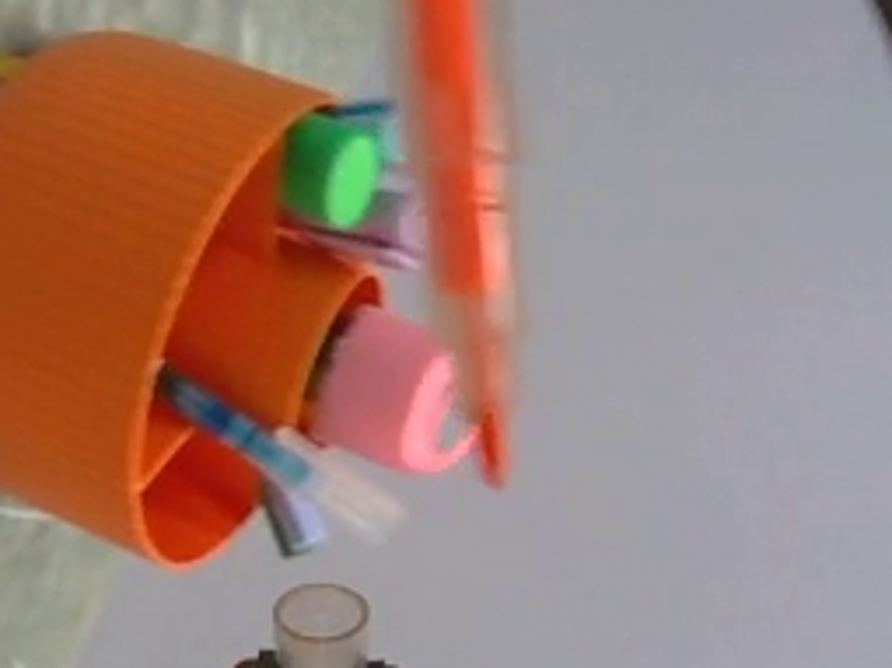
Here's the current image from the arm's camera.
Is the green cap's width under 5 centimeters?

yes

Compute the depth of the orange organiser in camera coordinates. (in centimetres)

34.9 centimeters

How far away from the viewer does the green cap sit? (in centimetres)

35.9 centimeters

